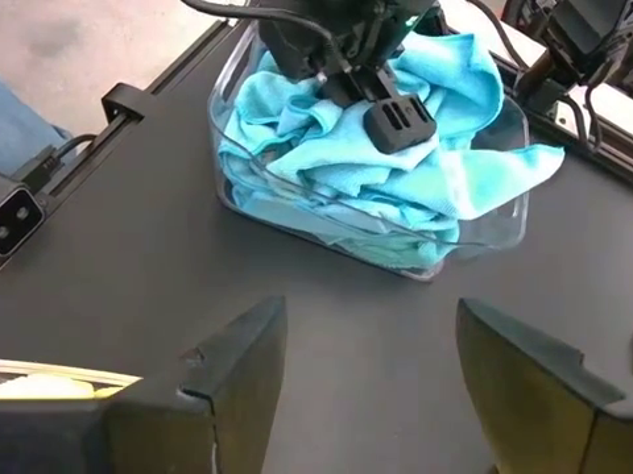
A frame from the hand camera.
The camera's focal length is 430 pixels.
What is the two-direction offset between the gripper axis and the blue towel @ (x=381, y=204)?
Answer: 0.9 in right and 1.2 in down
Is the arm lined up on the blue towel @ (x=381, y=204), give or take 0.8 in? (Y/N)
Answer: N
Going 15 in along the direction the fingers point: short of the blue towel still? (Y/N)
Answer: N
